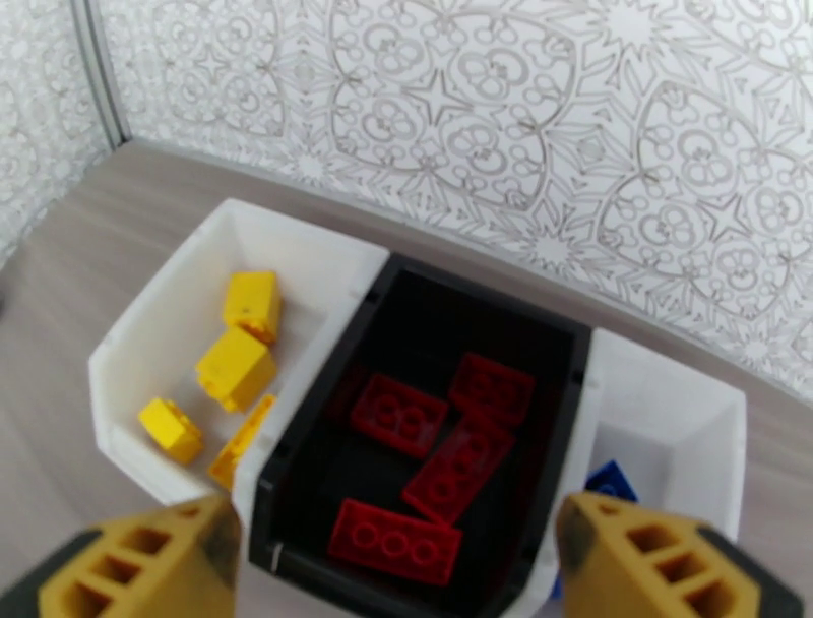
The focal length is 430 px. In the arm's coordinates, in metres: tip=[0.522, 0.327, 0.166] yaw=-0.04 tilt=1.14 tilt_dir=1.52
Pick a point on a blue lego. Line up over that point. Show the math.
Blue lego: pixel (610, 478)
Spot straight below the gripper: (400, 559)
Error right in the image ≈ 0.117 m
Error up in the image ≈ 0.034 m
Image right, in the arm's axes = (cos(yaw), sin(yaw)) = (cos(-0.04), sin(-0.04)) = (0.999, -0.040)
Image up, in the arm's axes = (-sin(yaw), cos(yaw)) = (0.040, 0.999)
Move = error right × image right + error up × image up = 0.117 × (0.999, -0.040) + 0.034 × (0.040, 0.999) = (0.118, 0.029) m
New position = tip + move = (0.522, 0.327) + (0.118, 0.029) = (0.640, 0.356) m
Distance to move = √(0.118² + 0.029²) = 0.122 m
Lined up already (within 0.02 m)? 0.122 ≥ 0.02, so no
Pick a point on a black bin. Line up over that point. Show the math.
Black bin: pixel (478, 291)
Spot straight below the gripper: (400, 559)
Error right in the image ≈ 0.040 m
Error up in the image ≈ 0.129 m
Image right, in the arm's axes = (cos(yaw), sin(yaw)) = (cos(-0.04), sin(-0.04)) = (0.999, -0.040)
Image up, in the arm's axes = (-sin(yaw), cos(yaw)) = (0.040, 0.999)
Move = error right × image right + error up × image up = 0.040 × (0.999, -0.040) + 0.129 × (0.040, 0.999) = (0.045, 0.127) m
New position = tip + move = (0.522, 0.327) + (0.045, 0.127) = (0.567, 0.454) m
Distance to move = √(0.045² + 0.127²) = 0.135 m
Lined up already (within 0.02 m)? 0.135 ≥ 0.02, so no
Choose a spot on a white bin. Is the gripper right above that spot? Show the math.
White bin: pixel (671, 407)
Spot straight below the gripper: (400, 559)
Error right in the image ≈ 0.168 m
Error up in the image ≈ 0.070 m
Image right, in the arm's axes = (cos(yaw), sin(yaw)) = (cos(-0.04), sin(-0.04)) = (0.999, -0.040)
Image up, in the arm's axes = (-sin(yaw), cos(yaw)) = (0.040, 0.999)
Move = error right × image right + error up × image up = 0.168 × (0.999, -0.040) + 0.070 × (0.040, 0.999) = (0.171, 0.063) m
New position = tip + move = (0.522, 0.327) + (0.171, 0.063) = (0.693, 0.390) m
Distance to move = √(0.171² + 0.063²) = 0.182 m
Lined up (within 0.02 m)? 0.182 ≥ 0.02, so no
